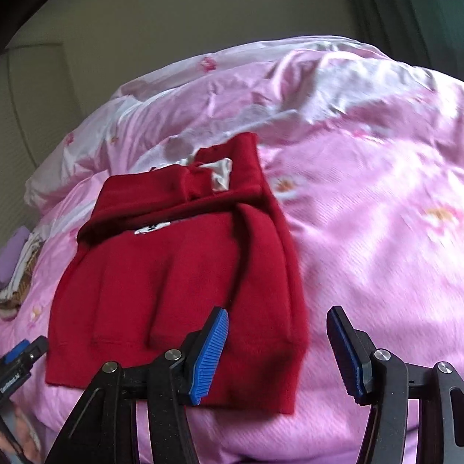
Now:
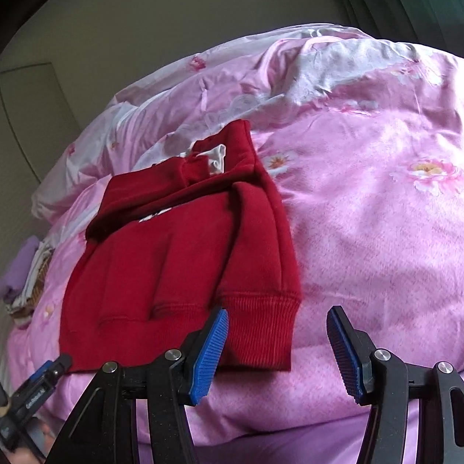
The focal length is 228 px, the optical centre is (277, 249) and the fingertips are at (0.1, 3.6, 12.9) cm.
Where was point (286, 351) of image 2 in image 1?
[290, 393]
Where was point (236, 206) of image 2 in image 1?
[241, 233]
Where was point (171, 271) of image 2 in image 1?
[172, 300]
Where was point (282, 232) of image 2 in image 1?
[291, 271]
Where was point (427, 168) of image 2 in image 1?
[439, 214]
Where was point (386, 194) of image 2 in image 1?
[398, 240]
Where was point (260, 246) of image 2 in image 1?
[267, 284]
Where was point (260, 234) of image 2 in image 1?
[267, 270]
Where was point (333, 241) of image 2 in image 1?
[344, 290]
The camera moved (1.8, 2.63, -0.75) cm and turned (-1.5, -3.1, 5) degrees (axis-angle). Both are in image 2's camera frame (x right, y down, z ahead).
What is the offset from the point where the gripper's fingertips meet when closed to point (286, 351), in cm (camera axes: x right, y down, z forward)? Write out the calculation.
In image 1: (290, 393)
Lens distortion: too large to triangulate
Depth by eye: about 13.0 cm
Right of the camera: about 0.6 cm
Down from the camera: about 6.2 cm
From the fingertips = (right, down, depth) - fingertips = (0.6, 6.2, 13.0) - (0.1, 3.6, 12.9) = (0.5, 2.6, 0.1) cm
Is that point where the fingertips would close? no
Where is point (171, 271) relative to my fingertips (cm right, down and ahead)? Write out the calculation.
In image 1: (172, 300)
Lens distortion: too large to triangulate
Depth by eye: about 18.1 cm
Right of the camera: about -9.1 cm
Down from the camera: about 1.9 cm
From the fingertips = (right, down, depth) - fingertips = (-9.1, 1.9, 18.1) - (0.1, 3.6, 12.9) = (-9.2, -1.7, 5.2) cm
Is that point where the fingertips would close? no
